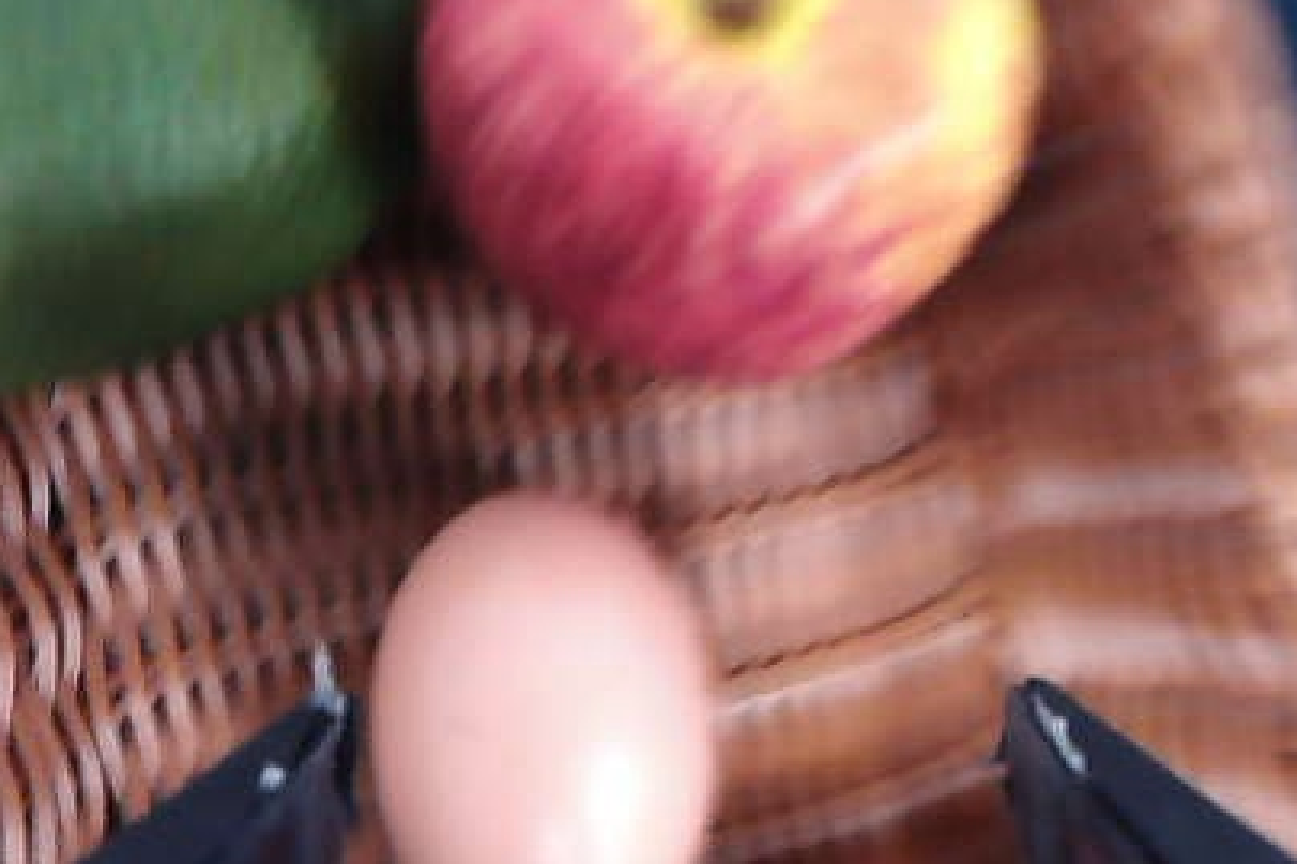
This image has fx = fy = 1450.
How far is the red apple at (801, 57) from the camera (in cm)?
15.8
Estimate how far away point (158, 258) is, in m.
0.17
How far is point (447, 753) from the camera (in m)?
0.18
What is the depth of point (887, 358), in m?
0.22
